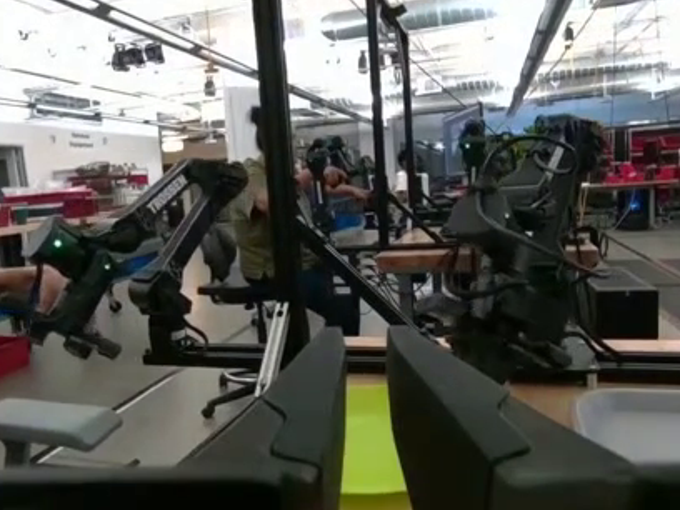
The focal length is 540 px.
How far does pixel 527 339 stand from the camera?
62.4 cm

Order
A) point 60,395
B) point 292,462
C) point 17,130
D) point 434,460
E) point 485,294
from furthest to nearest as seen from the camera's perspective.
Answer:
1. point 17,130
2. point 60,395
3. point 485,294
4. point 434,460
5. point 292,462

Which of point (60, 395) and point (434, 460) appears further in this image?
point (60, 395)

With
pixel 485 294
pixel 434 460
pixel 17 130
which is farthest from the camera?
pixel 17 130

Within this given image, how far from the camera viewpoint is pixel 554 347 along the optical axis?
693 millimetres

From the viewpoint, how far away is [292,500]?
3.5cm

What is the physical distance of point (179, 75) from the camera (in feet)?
16.981

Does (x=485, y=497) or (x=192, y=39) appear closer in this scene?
(x=485, y=497)

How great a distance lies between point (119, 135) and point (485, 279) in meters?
5.210

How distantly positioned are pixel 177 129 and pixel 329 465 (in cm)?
561.2

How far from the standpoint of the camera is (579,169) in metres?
0.708

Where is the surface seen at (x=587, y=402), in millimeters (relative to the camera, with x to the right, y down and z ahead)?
(270, 161, 595)

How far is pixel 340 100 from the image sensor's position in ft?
16.754

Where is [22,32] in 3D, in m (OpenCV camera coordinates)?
(-2.785, -1.952, 4.625)

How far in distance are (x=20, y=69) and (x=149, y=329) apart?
4.853 meters

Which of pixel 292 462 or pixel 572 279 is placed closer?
pixel 292 462

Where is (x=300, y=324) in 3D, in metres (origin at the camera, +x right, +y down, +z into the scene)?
(-0.060, 0.105, 0.818)

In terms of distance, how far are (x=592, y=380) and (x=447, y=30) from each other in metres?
4.838

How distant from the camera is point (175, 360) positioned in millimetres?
879

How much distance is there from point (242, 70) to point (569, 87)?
3102 millimetres

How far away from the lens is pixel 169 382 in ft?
9.965

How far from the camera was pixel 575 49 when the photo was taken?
16.562ft

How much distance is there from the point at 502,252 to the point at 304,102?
4.676 m
